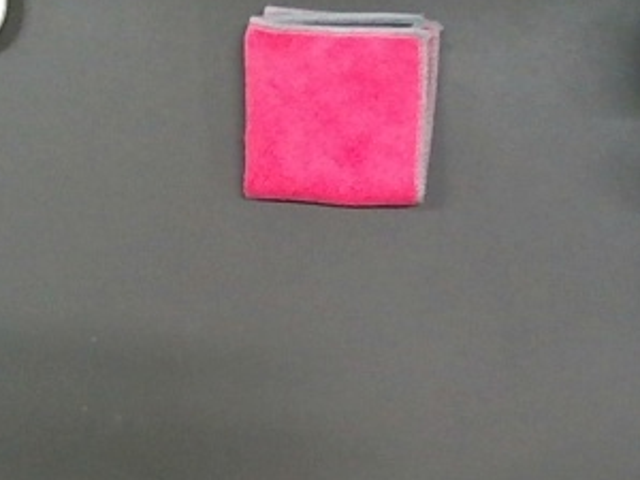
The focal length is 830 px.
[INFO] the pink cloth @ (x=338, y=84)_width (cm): 12.2
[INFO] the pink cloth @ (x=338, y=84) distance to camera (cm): 53.7
